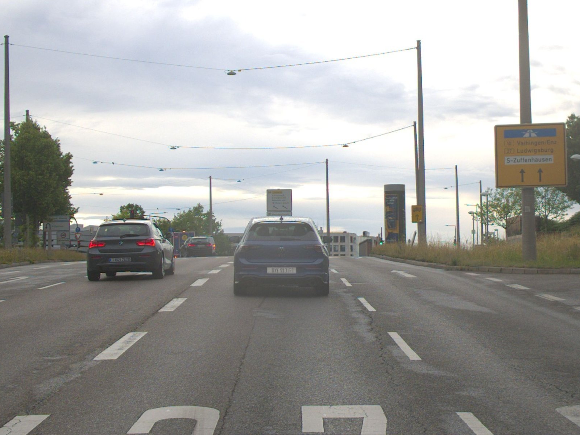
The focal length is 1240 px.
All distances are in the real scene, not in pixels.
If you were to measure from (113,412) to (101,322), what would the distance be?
8.04m

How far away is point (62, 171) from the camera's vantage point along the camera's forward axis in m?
76.7

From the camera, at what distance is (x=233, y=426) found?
891 centimetres

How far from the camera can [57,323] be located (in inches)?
687

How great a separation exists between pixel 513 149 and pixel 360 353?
22.9 meters

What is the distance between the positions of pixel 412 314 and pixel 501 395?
26.2 ft

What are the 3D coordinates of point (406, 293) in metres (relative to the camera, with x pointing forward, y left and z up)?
(23.34, -2.19, -1.42)

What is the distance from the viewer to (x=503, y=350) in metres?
13.9

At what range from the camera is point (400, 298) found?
72.4 feet

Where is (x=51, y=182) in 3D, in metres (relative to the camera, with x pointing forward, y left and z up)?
(76.44, 14.63, 2.11)

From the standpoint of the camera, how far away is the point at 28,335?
16.0 m

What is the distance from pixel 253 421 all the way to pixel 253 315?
30.5ft

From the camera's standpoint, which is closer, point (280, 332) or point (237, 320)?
point (280, 332)

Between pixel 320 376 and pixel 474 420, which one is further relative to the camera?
pixel 320 376

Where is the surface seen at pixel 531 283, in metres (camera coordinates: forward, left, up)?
(25.69, -5.01, -1.35)

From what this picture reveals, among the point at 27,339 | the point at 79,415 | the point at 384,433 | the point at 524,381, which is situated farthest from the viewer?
the point at 27,339

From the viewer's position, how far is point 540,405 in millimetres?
9952

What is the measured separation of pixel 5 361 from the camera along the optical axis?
1301 cm

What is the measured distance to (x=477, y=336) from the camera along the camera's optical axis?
49.9 ft

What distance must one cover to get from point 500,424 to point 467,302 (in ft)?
39.1

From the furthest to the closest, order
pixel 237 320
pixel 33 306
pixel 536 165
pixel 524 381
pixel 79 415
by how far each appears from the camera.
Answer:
pixel 536 165, pixel 33 306, pixel 237 320, pixel 524 381, pixel 79 415

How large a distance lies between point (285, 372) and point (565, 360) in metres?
2.99

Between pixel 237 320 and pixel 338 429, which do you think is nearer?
pixel 338 429
